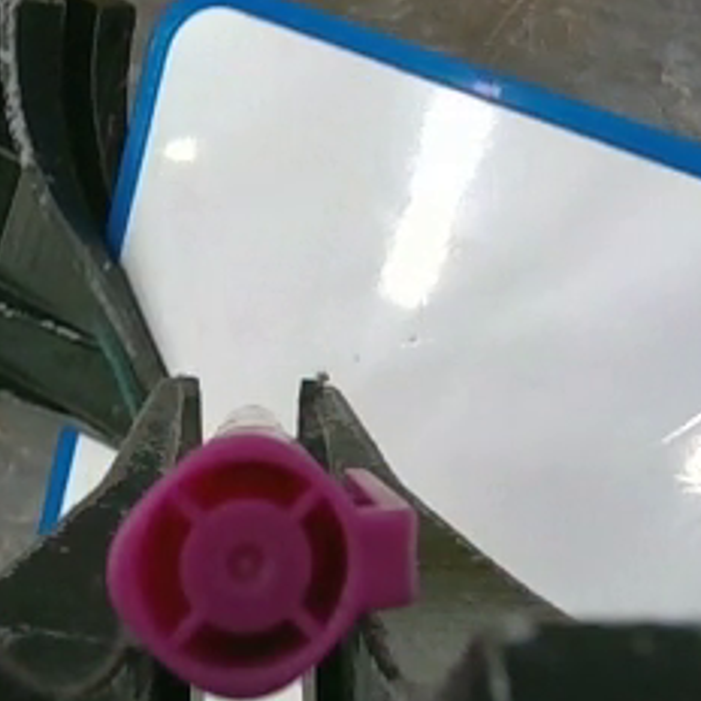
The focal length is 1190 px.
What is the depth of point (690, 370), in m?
0.226
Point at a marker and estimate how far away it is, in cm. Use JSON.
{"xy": [231, 566], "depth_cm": 7.9}
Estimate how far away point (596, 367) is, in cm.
23.7
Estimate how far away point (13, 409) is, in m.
0.426
